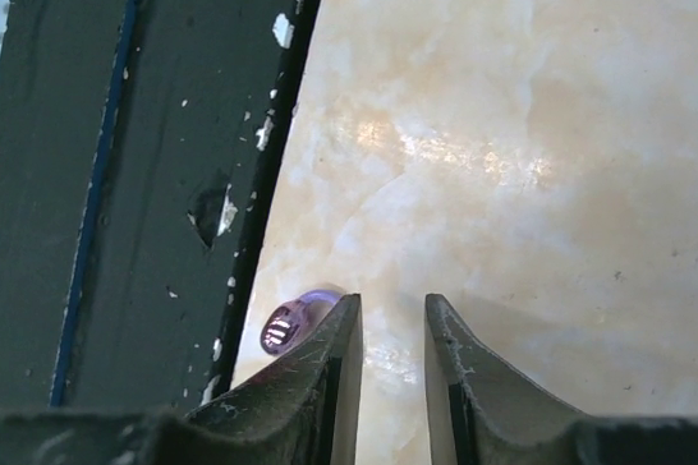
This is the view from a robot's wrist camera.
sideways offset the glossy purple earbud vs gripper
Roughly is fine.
0.03 m left.

